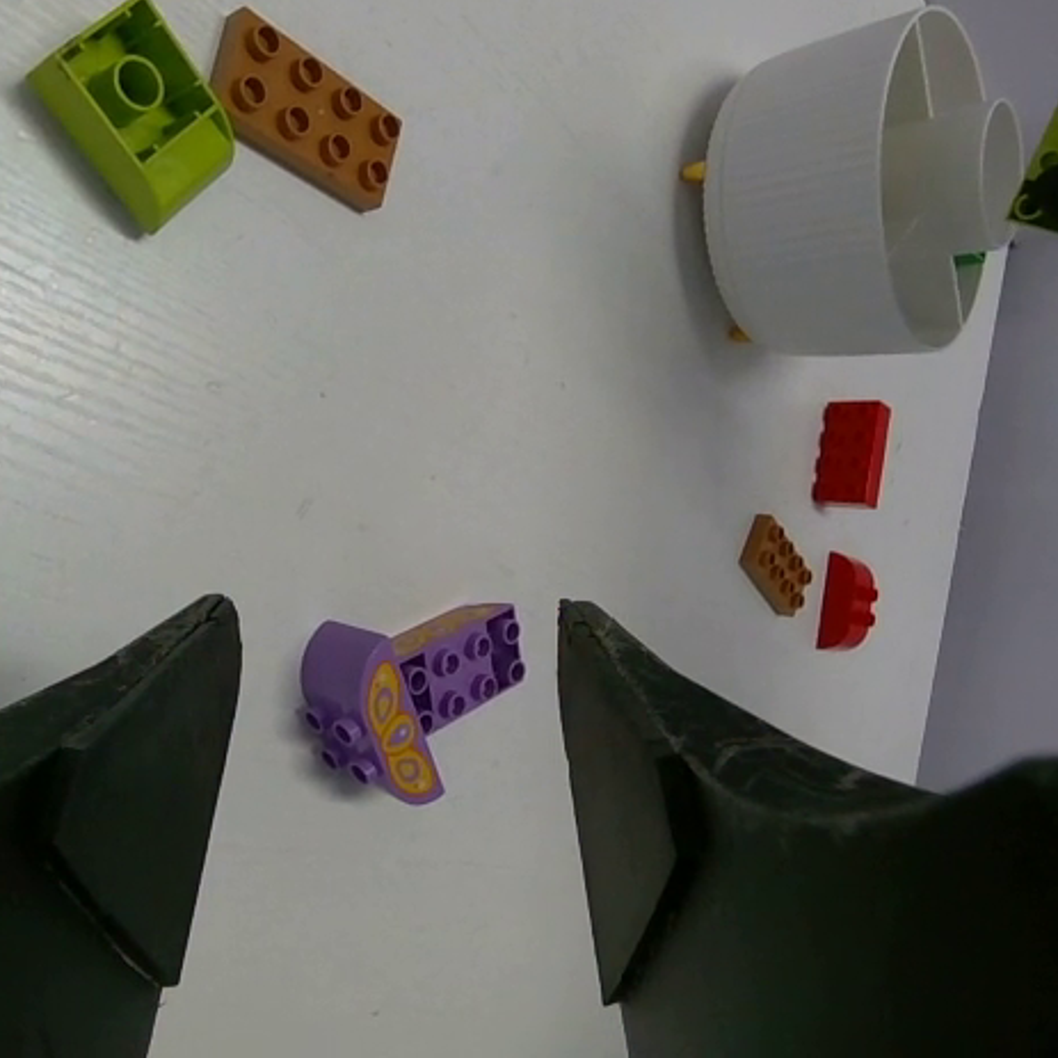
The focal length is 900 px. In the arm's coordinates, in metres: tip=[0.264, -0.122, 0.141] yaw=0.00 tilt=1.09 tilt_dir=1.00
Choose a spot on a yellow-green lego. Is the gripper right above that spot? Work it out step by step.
Yellow-green lego: pixel (122, 87)
Spot straight below the gripper: (65, 564)
Gap right in the image ≈ 0.009 m
Gap up in the image ≈ 0.124 m
Image right, in the arm's axes = (cos(yaw), sin(yaw)) = (cos(0.00), sin(0.00)) = (1.000, 0.000)
Image up, in the arm's axes = (-sin(yaw), cos(yaw)) = (0.000, 1.000)
Move = gap right × image right + gap up × image up = 0.009 × (1.000, 0.000) + 0.124 × (0.000, 1.000) = (0.009, 0.124) m
Target = tip + move = (0.264, -0.122) + (0.009, 0.124) = (0.273, 0.002) m
Length of the move = √(0.009² + 0.124²) = 0.124 m
Lined up (within 0.02 m)? 0.124 ≥ 0.02, so no
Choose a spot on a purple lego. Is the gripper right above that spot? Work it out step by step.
Purple lego: pixel (378, 693)
Spot straight below the gripper: (65, 564)
Gap right in the image ≈ 0.083 m
Gap up in the image ≈ -0.044 m
Image right, in the arm's axes = (cos(yaw), sin(yaw)) = (cos(0.00), sin(0.00)) = (1.000, 0.000)
Image up, in the arm's axes = (-sin(yaw), cos(yaw)) = (0.000, 1.000)
Move = gap right × image right + gap up × image up = 0.083 × (1.000, 0.000) + (-0.044) × (0.000, 1.000) = (0.083, -0.044) m
Target = tip + move = (0.264, -0.122) + (0.083, -0.044) = (0.347, -0.166) m
Length of the move = √(0.083² + (-0.044)²) = 0.094 m
Lined up (within 0.02 m)? 0.094 ≥ 0.02, so no
